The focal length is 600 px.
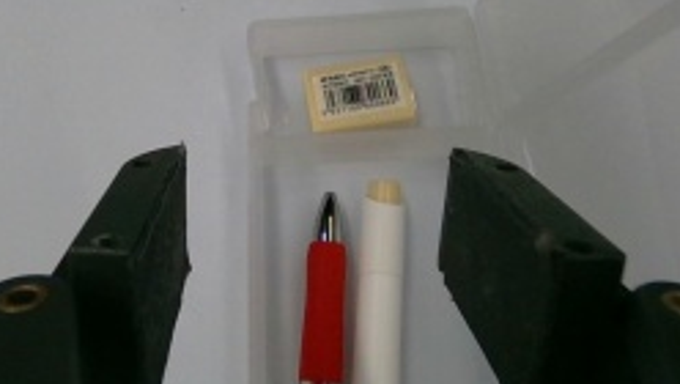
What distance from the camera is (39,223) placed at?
7.27 inches

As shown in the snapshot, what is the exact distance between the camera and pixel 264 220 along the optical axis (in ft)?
0.615

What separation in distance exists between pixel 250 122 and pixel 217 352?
0.245ft

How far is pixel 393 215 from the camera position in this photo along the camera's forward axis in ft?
0.581

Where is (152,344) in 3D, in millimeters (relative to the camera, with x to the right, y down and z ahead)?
(-24, 20, 76)

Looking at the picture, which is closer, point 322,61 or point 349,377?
point 349,377

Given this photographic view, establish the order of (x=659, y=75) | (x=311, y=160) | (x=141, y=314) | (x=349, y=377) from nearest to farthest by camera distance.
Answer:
(x=141, y=314) < (x=659, y=75) < (x=349, y=377) < (x=311, y=160)

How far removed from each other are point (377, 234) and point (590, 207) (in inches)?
2.18

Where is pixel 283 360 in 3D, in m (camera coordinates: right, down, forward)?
(-0.017, 0.048, 0.174)

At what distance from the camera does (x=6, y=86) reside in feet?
0.659

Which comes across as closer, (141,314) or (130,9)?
(141,314)

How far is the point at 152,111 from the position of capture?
19.9 centimetres

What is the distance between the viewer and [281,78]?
0.671ft

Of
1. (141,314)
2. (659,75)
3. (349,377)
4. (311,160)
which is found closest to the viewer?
(141,314)

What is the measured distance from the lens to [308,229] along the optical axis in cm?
18.7

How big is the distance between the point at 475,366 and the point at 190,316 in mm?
82

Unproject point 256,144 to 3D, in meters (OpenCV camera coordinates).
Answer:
(-0.028, -0.016, 0.195)

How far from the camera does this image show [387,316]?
0.562 feet

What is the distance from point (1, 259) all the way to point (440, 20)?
16.5 centimetres

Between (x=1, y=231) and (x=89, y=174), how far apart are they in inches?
1.33

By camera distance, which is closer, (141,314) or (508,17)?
(141,314)

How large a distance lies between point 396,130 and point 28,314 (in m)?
0.144

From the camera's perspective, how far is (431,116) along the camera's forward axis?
0.656 feet
